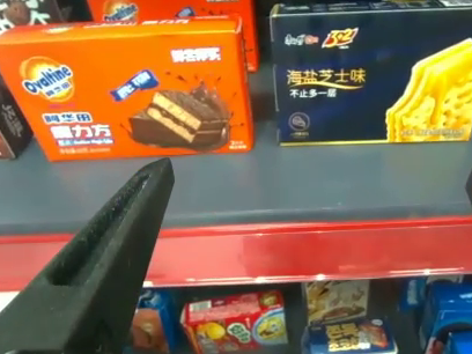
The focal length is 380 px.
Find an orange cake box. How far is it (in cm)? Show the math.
Location: (130, 88)
Edge pixels: (14, 95), (246, 83)
Size in the image = √((246 − 14)² + (95 − 83)²) = 232 px
True size ≈ 17.4 cm
Distance = focal length × true size ÷ size in the image = 380 × 17.4 ÷ 232 = 28.5 cm
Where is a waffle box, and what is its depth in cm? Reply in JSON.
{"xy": [376, 87], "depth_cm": 28.9}
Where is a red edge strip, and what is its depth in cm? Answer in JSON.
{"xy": [284, 251], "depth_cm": 25.6}
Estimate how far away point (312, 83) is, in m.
0.286
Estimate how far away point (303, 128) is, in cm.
31.1
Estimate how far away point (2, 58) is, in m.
0.259
